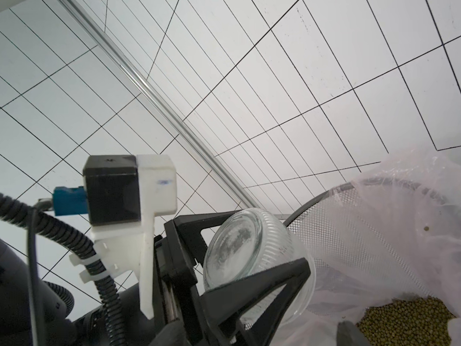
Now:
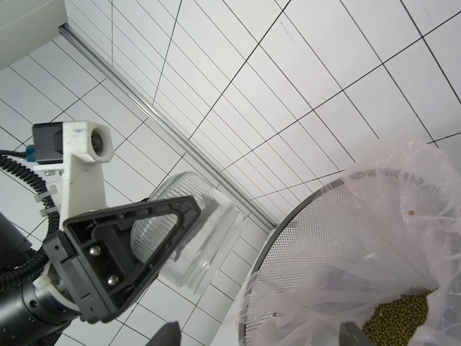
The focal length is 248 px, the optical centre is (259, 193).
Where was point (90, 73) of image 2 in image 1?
[80, 37]
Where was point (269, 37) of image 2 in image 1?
[283, 24]
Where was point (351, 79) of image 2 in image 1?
[363, 78]
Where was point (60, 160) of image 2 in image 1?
moved
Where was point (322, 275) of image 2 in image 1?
[320, 276]
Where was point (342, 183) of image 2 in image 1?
[352, 187]
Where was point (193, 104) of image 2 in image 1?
[192, 85]
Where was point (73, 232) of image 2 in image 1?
moved
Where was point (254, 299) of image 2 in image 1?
hidden
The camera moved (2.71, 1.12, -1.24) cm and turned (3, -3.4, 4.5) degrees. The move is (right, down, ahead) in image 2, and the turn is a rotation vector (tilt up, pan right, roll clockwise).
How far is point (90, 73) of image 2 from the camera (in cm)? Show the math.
Same point in image 1: (80, 37)
Lens distortion: small, but non-square pixels can throw off triangulation
Depth ~ 79.8 cm
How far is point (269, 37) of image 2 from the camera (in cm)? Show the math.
Same point in image 1: (283, 24)
Lens distortion: small, but non-square pixels can throw off triangulation
Depth ~ 45.0 cm
